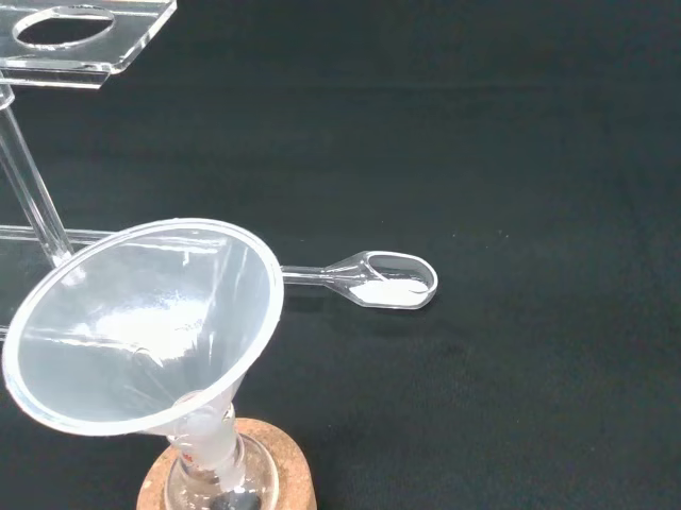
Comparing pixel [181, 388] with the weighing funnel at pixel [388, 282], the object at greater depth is the weighing funnel at pixel [388, 282].
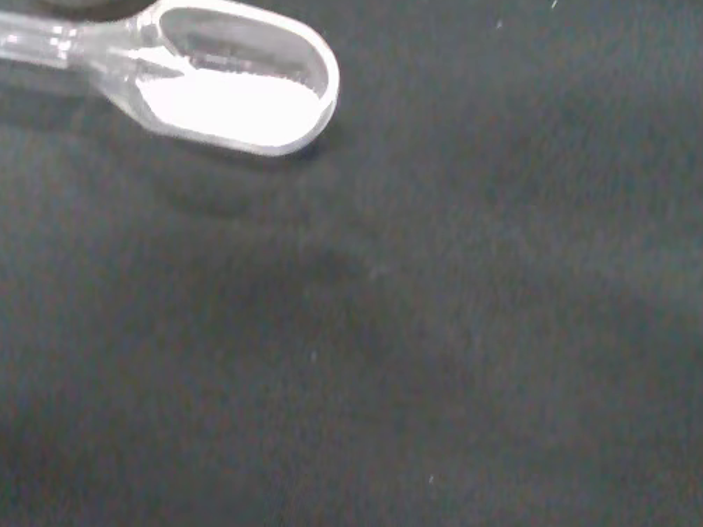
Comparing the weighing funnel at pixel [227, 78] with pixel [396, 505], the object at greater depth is the weighing funnel at pixel [227, 78].
